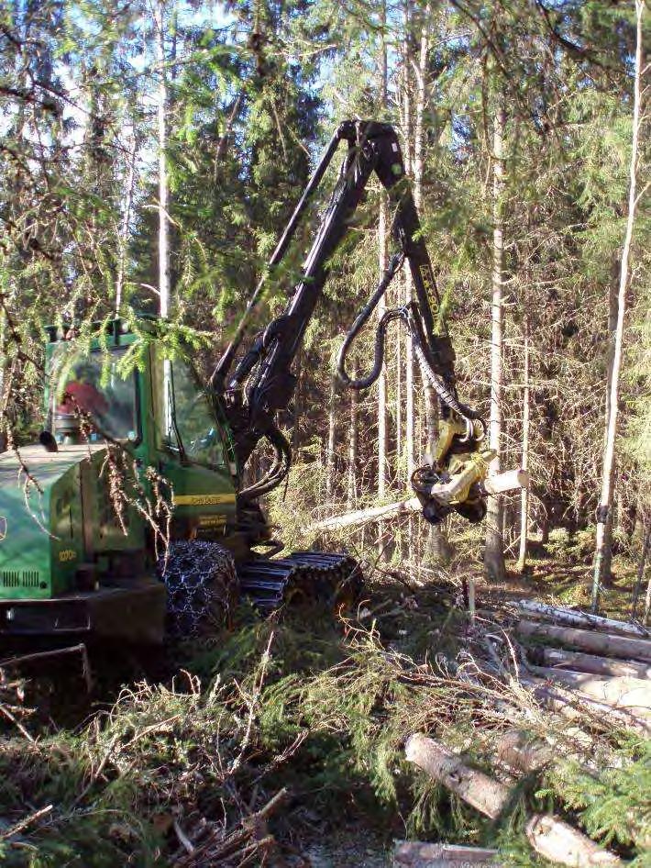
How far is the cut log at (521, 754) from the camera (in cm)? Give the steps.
Edge pixels: (499, 738), (550, 762)
Physical size ≈ 32.9 cm
Apparent size = √((550 − 499)² + (762 − 738)²) = 56 px
Focal length ≈ 880 px
Depth = focal length × physical size / apparent size = 880 × 32.9 / 56 = 517.0 cm
